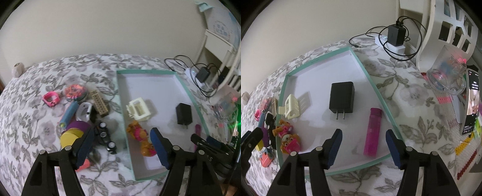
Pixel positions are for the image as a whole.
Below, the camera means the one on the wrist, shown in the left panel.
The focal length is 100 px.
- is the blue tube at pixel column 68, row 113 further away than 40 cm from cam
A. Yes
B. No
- B
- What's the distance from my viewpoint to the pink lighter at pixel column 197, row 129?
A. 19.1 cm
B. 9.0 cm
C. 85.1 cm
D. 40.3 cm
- A
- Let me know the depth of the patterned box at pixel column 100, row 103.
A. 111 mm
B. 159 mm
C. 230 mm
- C
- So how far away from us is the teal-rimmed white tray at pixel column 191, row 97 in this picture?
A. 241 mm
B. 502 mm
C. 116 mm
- A
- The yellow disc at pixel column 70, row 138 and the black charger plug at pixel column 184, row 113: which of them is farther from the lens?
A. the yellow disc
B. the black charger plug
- B
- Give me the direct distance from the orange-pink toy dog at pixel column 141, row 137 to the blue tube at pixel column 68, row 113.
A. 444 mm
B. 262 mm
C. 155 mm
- C
